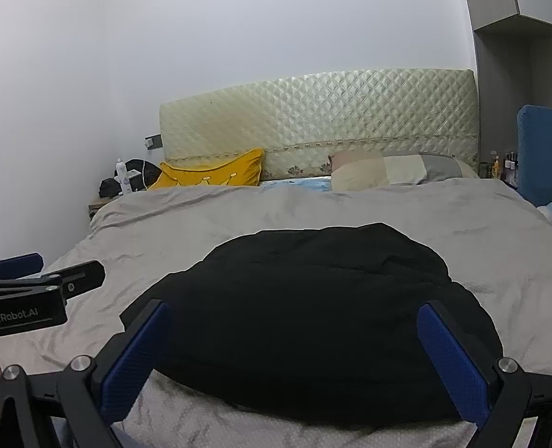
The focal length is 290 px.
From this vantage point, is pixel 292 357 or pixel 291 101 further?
pixel 291 101

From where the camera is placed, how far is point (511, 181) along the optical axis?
1.14 m

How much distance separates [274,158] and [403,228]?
88.5 cm

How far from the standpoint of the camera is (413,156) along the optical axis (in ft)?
3.75

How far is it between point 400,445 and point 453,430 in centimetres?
6.8

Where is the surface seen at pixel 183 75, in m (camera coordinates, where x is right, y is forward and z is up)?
(-0.556, 1.493, 0.870)

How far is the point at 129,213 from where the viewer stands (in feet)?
3.82

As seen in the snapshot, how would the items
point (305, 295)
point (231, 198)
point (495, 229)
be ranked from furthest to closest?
point (231, 198) > point (495, 229) > point (305, 295)

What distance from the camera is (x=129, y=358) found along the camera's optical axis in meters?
0.08

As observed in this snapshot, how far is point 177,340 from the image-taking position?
1.133 ft

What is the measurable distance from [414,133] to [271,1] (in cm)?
103.8

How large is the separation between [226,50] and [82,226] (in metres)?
1.34

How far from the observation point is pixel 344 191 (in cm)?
107.3

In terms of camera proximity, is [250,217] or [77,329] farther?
[250,217]

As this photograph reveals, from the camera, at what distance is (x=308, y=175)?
1.48 metres

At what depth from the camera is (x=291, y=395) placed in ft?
0.95

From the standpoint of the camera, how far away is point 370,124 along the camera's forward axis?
129.6 cm

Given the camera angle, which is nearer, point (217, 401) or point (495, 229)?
point (217, 401)

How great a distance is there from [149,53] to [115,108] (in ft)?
1.52

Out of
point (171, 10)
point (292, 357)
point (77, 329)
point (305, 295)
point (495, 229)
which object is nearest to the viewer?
point (292, 357)

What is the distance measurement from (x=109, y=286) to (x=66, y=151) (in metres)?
1.18

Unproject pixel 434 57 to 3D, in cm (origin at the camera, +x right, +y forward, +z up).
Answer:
(79.8, 114.2, 85.8)

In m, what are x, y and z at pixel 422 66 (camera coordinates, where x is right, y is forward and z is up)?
(0.734, 1.180, 0.806)
